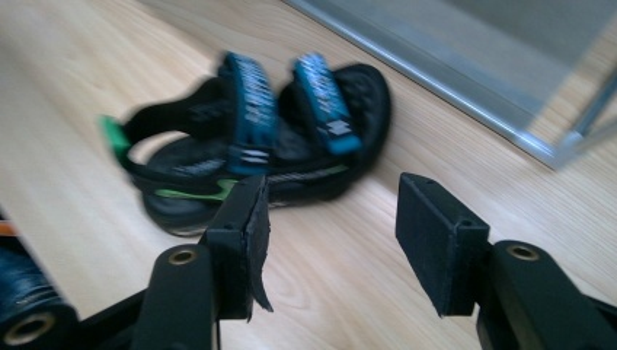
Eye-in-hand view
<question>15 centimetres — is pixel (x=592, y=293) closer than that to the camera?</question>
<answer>no</answer>
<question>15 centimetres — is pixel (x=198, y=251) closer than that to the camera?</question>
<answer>yes</answer>
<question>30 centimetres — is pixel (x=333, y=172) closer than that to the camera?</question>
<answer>yes</answer>
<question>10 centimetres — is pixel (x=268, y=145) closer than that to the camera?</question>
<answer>no</answer>
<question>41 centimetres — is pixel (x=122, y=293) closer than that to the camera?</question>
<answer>yes</answer>
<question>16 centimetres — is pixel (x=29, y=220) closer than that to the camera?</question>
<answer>no</answer>
